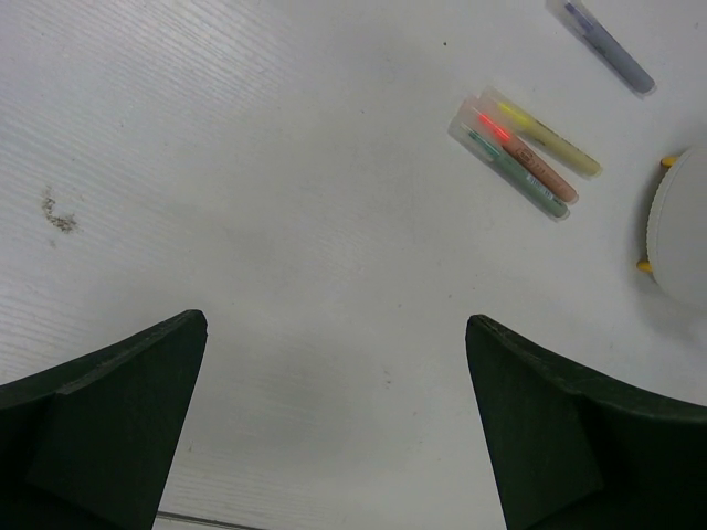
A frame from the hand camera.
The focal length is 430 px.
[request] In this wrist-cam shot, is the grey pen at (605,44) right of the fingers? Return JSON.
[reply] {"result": true}
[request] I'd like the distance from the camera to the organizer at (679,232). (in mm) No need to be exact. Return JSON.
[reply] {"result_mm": 318}
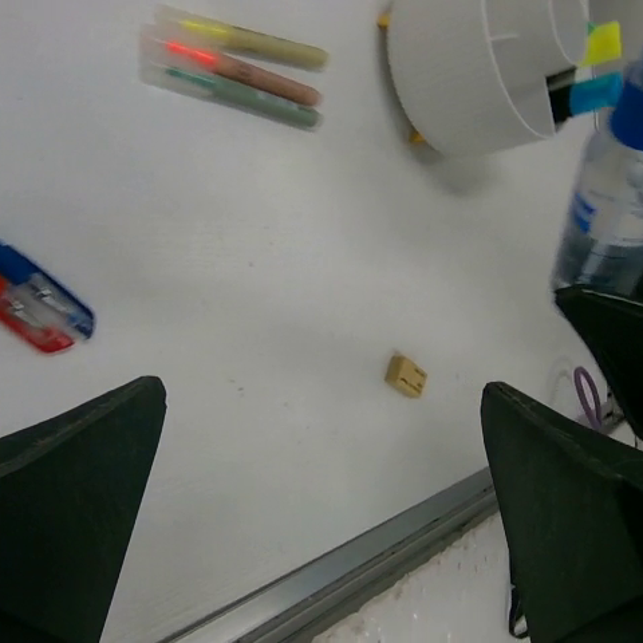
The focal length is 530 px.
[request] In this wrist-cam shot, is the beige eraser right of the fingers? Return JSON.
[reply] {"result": true}
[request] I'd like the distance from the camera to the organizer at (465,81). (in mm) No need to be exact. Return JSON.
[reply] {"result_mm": 344}
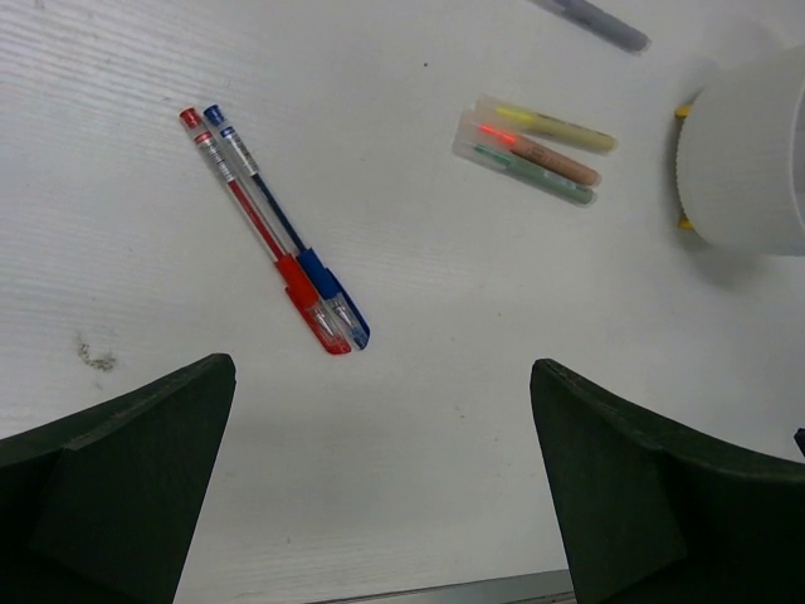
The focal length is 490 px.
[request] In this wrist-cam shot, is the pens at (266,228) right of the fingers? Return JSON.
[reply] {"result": false}
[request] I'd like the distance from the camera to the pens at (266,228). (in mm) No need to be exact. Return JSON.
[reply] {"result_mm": 256}
